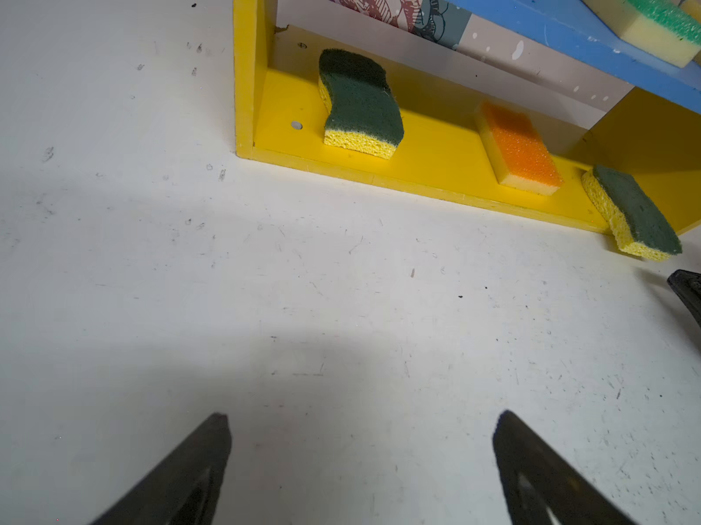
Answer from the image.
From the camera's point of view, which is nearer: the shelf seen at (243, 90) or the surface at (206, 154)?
the shelf seen at (243, 90)
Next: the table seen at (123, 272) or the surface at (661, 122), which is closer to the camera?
the table seen at (123, 272)
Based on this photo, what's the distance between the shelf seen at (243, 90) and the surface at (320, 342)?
15.8 cm
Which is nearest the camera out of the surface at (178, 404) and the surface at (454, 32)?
the surface at (178, 404)
